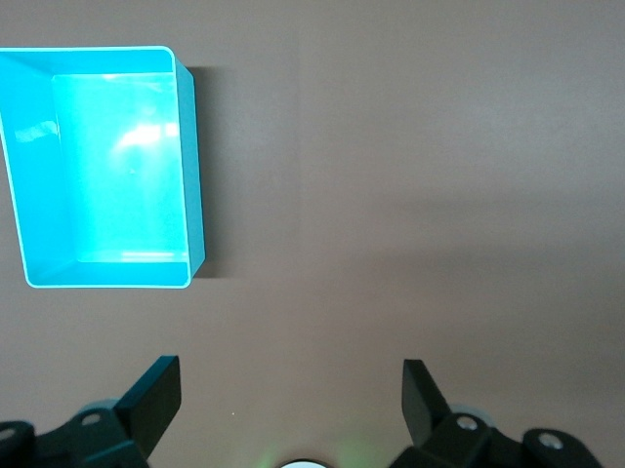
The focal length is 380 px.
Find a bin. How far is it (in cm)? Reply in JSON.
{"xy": [192, 176], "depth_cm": 56.7}
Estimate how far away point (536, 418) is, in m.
0.685
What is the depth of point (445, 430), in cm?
10.3
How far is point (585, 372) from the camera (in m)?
0.665
